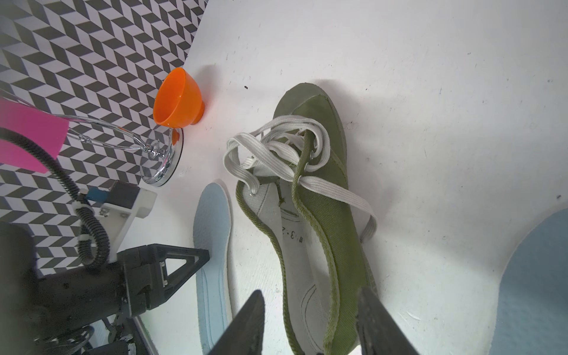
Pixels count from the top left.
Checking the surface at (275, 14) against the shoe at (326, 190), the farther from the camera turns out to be the surface at (275, 14).
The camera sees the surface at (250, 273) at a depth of 252 mm.
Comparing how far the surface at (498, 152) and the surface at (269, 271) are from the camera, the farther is the surface at (269, 271).
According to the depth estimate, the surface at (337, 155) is 173 mm from the camera.
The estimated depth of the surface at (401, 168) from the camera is 188 mm.
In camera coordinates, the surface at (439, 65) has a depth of 191 mm.
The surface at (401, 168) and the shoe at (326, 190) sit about 98 mm from each other.
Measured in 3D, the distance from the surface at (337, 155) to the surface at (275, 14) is 302 mm.
